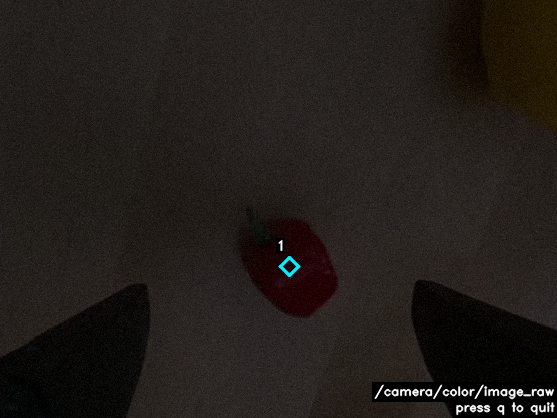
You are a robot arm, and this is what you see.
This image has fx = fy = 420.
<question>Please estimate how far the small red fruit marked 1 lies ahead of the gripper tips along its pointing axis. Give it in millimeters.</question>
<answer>37 mm</answer>
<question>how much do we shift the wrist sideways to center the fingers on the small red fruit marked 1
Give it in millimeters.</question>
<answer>8 mm to the right</answer>
